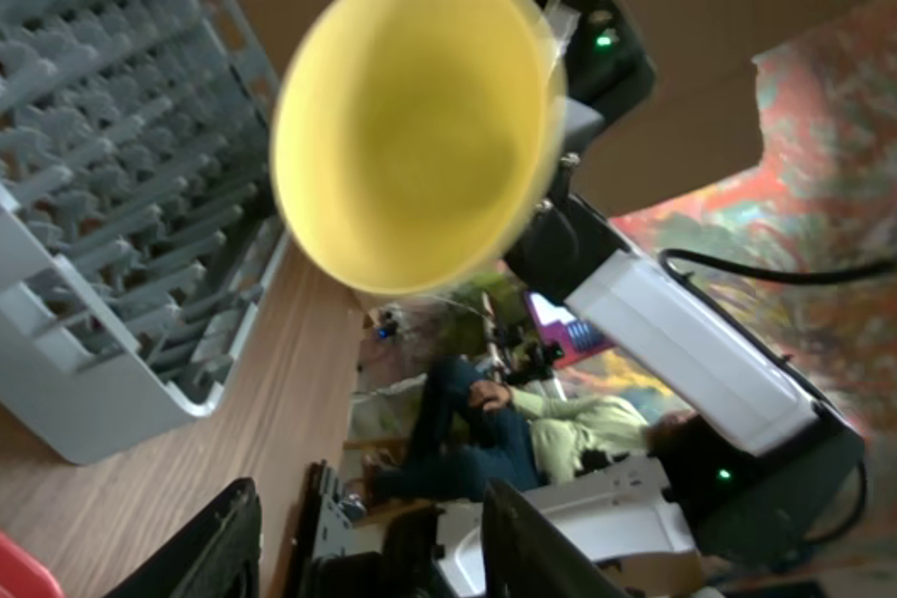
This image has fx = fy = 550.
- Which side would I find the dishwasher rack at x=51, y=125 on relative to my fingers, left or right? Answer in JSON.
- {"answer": "left"}
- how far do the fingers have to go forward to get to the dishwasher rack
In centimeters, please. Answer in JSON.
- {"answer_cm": 36.3}
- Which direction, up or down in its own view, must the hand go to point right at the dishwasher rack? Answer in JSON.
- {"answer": "up"}
